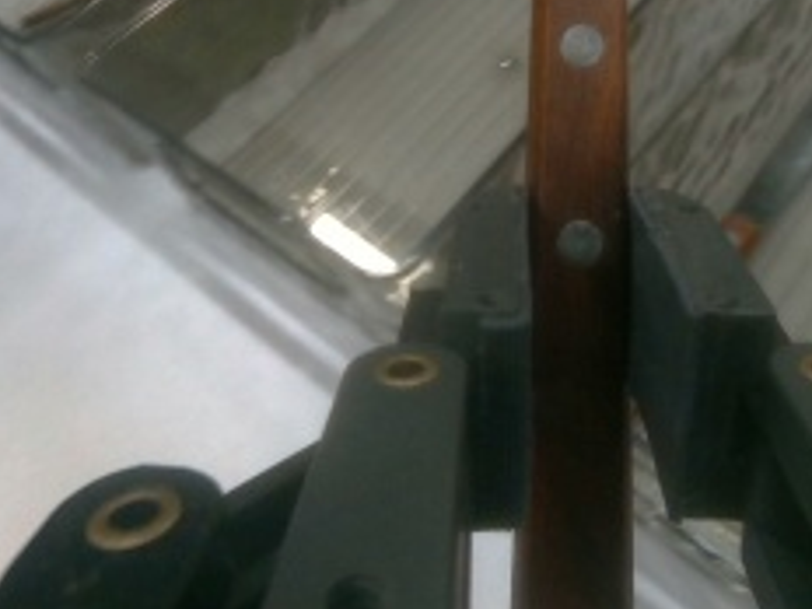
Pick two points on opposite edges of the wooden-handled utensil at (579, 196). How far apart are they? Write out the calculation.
Actual size ≈ 1.1 cm
Opposite edges: (530, 196), (624, 196)
Apparent size = 624 - 530 = 94 px
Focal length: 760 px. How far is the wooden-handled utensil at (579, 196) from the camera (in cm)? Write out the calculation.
Distance = focal length × actual size / apparent size = 760 × 1.1 / 94 = 8.9 cm
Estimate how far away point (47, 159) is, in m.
0.342
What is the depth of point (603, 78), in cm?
8.7
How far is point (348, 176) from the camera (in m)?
0.309
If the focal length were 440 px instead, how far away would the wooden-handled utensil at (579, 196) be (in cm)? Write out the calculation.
Distance = focal length × actual size / apparent size = 440 × 1.1 / 94 = 5.1 cm
